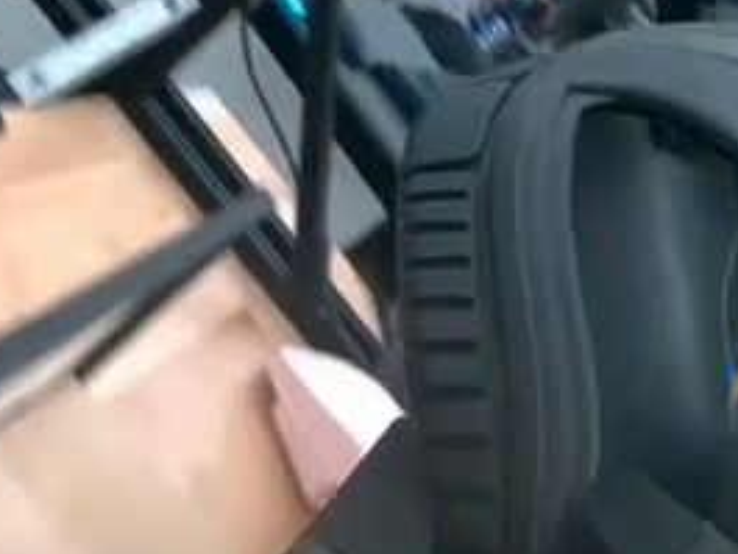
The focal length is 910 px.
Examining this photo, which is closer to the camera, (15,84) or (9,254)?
(9,254)

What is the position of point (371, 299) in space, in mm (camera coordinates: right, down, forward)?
(3, 22, 855)

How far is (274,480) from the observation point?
1.883 feet

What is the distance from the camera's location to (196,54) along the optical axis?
71.9cm

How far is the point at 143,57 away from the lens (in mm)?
701

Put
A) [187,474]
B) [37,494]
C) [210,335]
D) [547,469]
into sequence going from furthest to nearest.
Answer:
[210,335], [187,474], [37,494], [547,469]

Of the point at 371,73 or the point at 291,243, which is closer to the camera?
the point at 291,243

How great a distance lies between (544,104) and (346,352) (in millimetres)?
635

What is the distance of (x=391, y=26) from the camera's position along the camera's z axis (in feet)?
4.180

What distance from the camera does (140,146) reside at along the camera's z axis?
0.718 m

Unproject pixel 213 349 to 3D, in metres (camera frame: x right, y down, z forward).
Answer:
(-0.105, 0.049, 0.616)

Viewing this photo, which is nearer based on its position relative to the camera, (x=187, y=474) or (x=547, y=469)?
(x=547, y=469)

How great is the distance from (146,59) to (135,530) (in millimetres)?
422

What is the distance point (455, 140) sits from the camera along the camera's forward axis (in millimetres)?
101

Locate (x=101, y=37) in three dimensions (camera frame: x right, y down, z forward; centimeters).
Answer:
(-19.3, -17.3, 66.6)

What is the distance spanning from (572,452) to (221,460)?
48.4 cm

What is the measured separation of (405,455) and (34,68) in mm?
624

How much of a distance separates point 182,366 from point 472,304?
19.98 inches

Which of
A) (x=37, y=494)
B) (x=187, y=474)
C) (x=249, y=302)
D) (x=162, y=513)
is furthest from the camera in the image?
(x=249, y=302)

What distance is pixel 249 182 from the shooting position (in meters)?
0.776

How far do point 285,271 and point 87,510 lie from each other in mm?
380

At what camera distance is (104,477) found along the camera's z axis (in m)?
0.399

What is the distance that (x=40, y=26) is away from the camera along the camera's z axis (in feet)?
2.417
